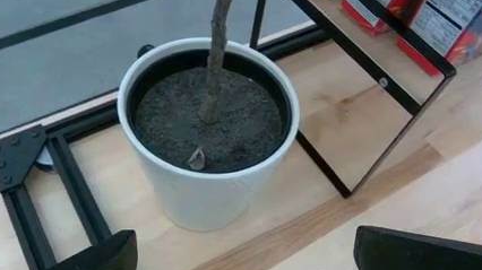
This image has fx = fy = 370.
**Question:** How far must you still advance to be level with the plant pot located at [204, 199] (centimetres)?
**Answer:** Approx. 15 cm.

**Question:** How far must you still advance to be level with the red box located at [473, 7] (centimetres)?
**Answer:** Approx. 16 cm.

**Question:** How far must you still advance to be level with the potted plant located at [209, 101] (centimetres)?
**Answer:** Approx. 17 cm.

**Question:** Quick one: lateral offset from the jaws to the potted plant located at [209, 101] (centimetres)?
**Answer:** 1 cm to the left.

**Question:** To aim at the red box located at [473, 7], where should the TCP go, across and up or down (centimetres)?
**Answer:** 16 cm to the right, then 8 cm up.

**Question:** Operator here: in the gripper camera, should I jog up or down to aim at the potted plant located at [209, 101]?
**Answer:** Up.

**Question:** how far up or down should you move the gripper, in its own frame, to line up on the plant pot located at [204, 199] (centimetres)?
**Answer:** 5 cm down.

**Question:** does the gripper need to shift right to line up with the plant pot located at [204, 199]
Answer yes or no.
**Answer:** No.

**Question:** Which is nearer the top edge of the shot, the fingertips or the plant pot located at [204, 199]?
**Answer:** The plant pot located at [204, 199].

